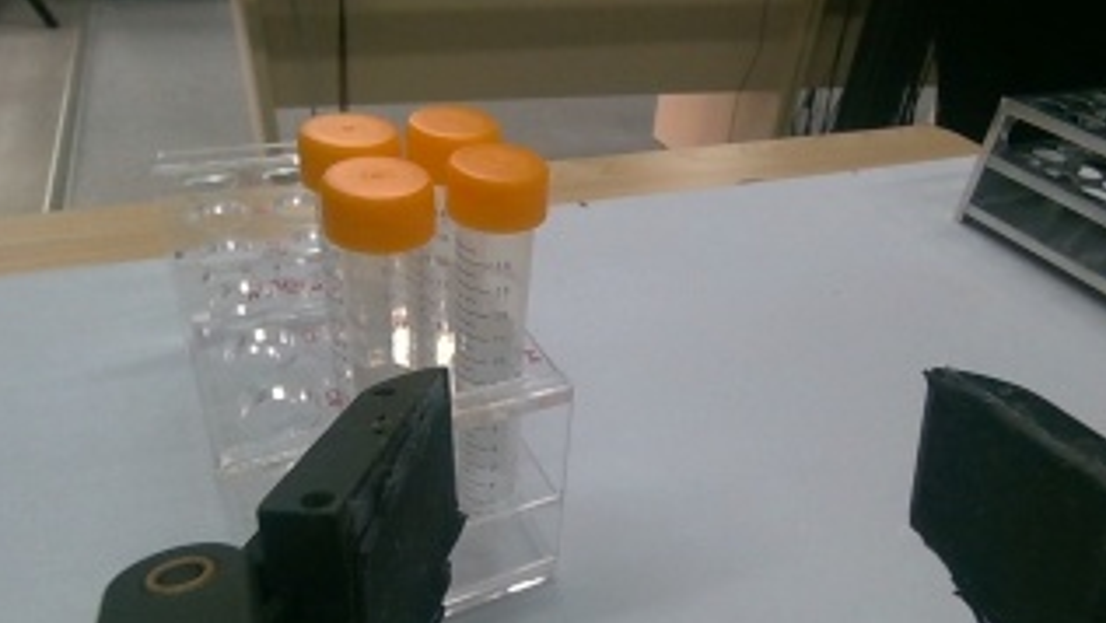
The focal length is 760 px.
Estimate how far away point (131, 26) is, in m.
2.67
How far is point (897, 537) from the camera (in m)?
0.25
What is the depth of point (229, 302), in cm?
20.0
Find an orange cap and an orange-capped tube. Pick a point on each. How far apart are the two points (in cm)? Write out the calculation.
Orange cap: pixel (376, 190), depth ≈ 13.9 cm
Orange-capped tube: pixel (344, 138), depth ≈ 15.6 cm
Offset in the image plane ≈ 2.0 cm
Depth offset = 15.6 - 13.9 = 1.7 cm
Straight-line distance = sqrt(offset in the image plane^2 + depth offset^2) = sqrt(2.0^2 + 1.7^2) = 2.6 cm
